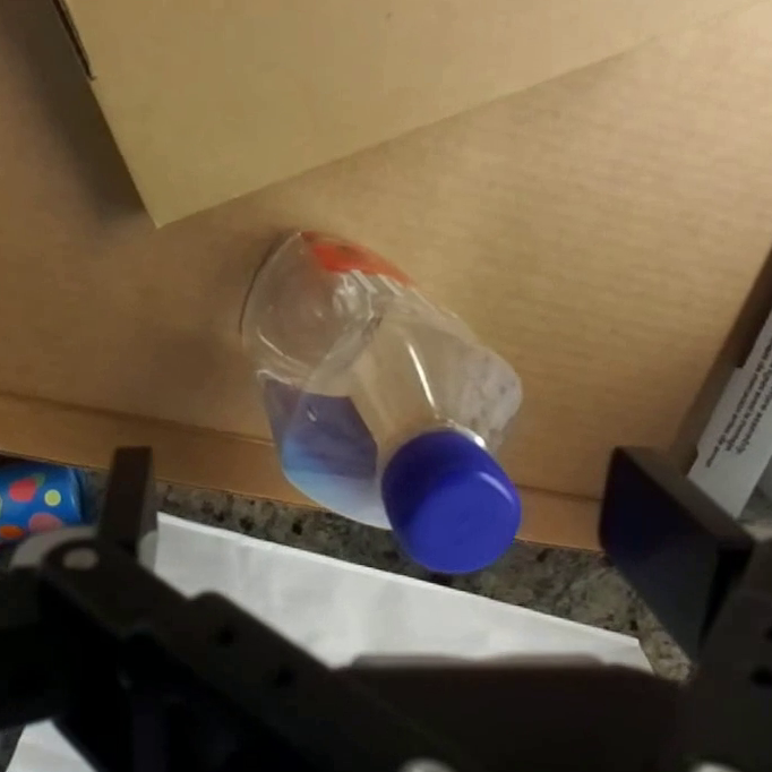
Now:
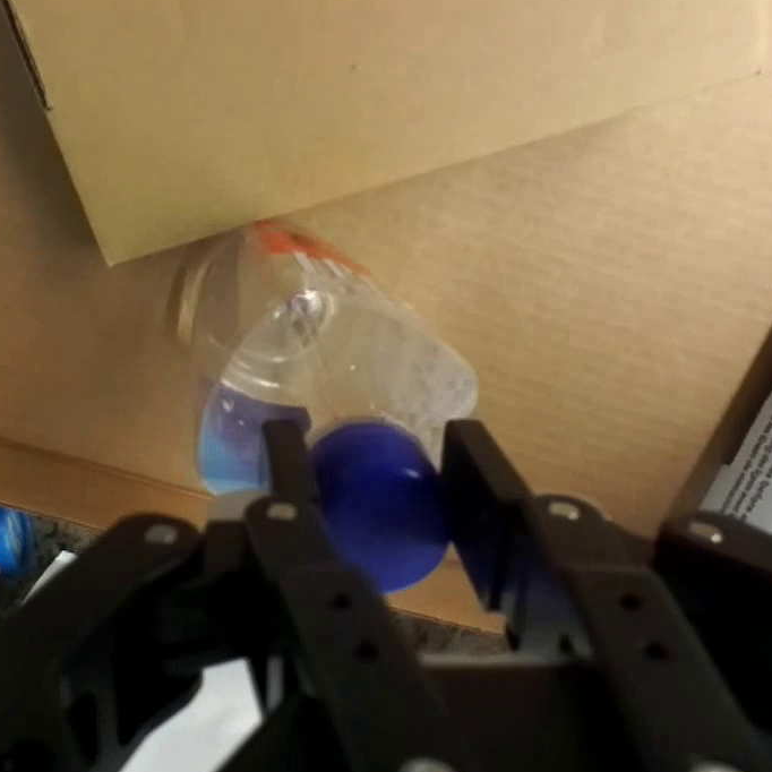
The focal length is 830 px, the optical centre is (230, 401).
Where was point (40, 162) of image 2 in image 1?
[75, 127]
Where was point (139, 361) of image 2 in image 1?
[183, 316]
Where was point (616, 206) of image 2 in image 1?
[631, 130]
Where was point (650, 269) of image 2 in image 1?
[664, 189]
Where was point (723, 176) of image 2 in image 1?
[731, 93]
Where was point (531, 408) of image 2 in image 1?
[556, 330]
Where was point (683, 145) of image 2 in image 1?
[692, 66]
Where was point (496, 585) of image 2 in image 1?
on the gripper
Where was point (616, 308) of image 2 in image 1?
[633, 229]
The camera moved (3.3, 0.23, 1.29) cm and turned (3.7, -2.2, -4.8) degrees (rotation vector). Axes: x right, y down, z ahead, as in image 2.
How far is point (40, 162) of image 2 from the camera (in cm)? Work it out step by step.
Same point in image 1: (75, 127)
Lens distortion: small
Without the rotation = (75, 127) rotated by (-3.7, 2.2, 4.8) degrees = (131, 176)
Disparity in x = 131 − 40 = 91 px
Pixels from centre = 131 − 230 = -99 px
Depth = (focal length × move right − pixels from centre × move ahead) ÷ disparity = (830 × 3.3 − (-99) × 1.29) ÷ 91 = (2739 − (-127.71)) ÷ 91 = 2866.71 ÷ 91 = 31.5 cm
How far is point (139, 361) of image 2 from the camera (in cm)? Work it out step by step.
Same point in image 1: (183, 316)
Lens distortion: small
Without the rotation = (183, 316) rotated by (-3.7, 2.2, 4.8) degrees = (220, 368)
Disparity in x = 220 − 139 = 81 px
Pixels from centre = 220 − 230 = -10 px
Depth = (focal length × move right − pixels from centre × move ahead) ÷ disparity = (830 × 3.3 − (-10) × 1.29) ÷ 81 = (2739 − (-12.9)) ÷ 81 = 2751.9 ÷ 81 = 34.0 cm
